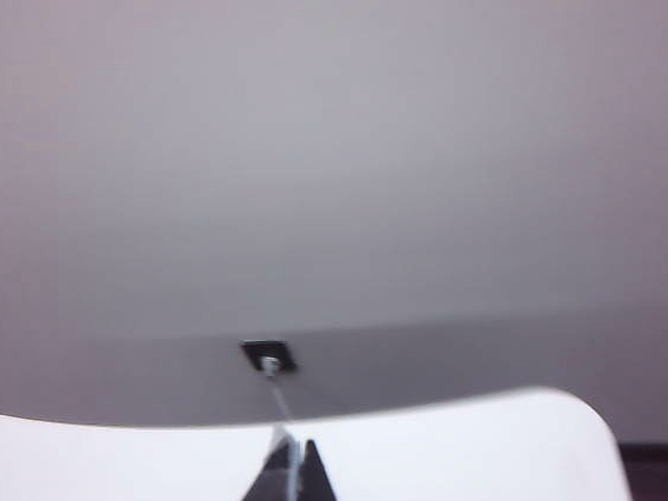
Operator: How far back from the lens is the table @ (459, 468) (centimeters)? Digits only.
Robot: 46
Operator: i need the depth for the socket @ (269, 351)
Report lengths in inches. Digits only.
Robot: 41
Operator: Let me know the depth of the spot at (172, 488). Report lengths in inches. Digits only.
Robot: 20
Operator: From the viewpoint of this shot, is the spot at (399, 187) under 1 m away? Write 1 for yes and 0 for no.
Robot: 1
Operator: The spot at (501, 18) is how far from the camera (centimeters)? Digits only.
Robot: 58
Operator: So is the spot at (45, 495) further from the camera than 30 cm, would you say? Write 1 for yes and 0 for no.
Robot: 1
